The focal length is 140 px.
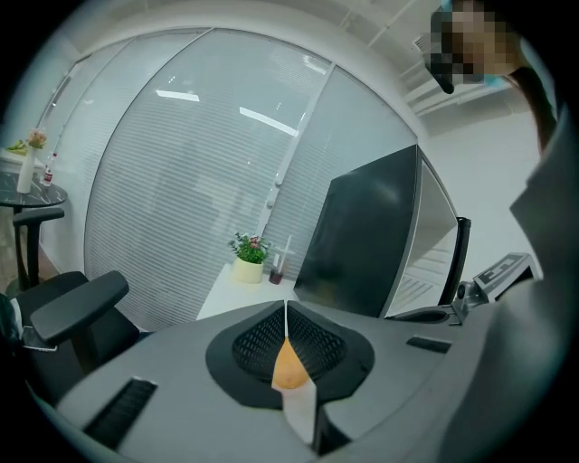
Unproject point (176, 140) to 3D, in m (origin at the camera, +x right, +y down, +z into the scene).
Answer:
(-0.540, -0.436, 0.469)

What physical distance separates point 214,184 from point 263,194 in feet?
0.747

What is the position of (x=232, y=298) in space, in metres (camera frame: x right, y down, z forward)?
(-0.158, 0.187, 0.337)

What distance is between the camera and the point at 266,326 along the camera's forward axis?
7.5 cm

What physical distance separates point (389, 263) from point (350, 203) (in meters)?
0.200

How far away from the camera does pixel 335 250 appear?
13.69 inches

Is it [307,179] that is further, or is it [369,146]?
[369,146]

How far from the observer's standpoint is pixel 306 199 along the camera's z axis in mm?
667

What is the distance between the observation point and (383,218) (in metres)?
0.237

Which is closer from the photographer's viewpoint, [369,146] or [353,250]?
[353,250]

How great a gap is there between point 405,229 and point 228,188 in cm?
63.0

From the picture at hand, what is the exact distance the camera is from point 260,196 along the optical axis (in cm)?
60.6

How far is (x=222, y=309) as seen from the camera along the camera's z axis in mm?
276

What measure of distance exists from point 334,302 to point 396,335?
273 mm

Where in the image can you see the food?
(288, 365)

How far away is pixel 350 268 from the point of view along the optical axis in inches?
10.87

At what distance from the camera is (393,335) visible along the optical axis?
0.042m

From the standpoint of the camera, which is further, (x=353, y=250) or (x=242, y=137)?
(x=242, y=137)
